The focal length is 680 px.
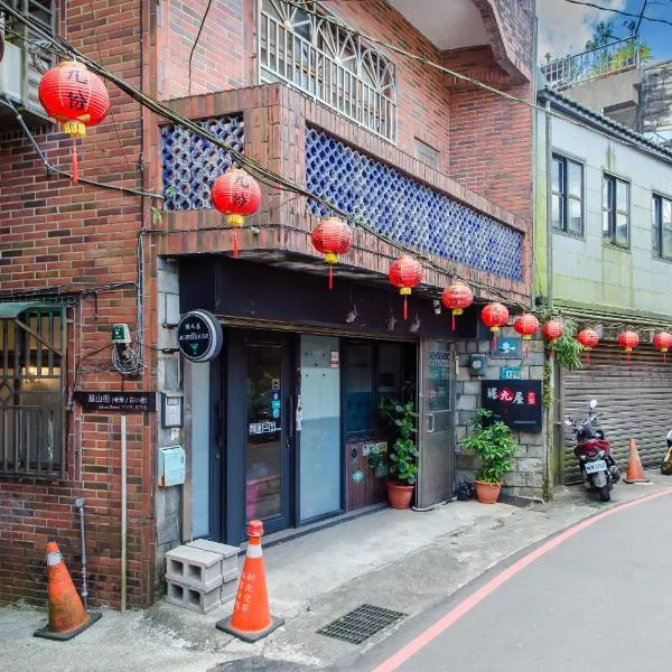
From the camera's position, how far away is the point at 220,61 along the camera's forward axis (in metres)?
7.01

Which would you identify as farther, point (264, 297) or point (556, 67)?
point (556, 67)

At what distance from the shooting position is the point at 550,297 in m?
11.2

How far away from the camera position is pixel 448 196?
8859 millimetres

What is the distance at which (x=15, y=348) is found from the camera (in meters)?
6.73

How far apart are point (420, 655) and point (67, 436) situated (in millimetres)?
3728

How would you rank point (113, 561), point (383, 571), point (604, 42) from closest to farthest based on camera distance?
point (113, 561) → point (383, 571) → point (604, 42)

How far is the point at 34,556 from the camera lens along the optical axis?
6.52m

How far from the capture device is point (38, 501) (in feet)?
21.4

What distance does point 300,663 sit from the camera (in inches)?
200

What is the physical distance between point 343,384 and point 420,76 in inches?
209

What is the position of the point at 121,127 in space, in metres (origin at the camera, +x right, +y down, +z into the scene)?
(-1.99, -1.94, 6.30)

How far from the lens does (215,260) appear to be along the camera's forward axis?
613 centimetres

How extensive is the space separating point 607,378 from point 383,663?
988cm

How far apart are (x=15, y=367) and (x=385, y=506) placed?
5.71 m

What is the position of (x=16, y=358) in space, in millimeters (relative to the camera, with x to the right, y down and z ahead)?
(-3139, 225, 6672)

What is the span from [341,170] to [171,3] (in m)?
2.20

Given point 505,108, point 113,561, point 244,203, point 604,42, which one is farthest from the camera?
point 604,42

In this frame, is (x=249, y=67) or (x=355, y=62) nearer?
(x=249, y=67)

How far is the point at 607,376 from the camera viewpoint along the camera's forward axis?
13453 mm

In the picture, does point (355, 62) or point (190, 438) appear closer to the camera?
point (190, 438)

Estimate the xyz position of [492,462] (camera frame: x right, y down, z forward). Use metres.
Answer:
(2.42, 1.95, 10.52)

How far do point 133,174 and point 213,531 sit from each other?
379 cm
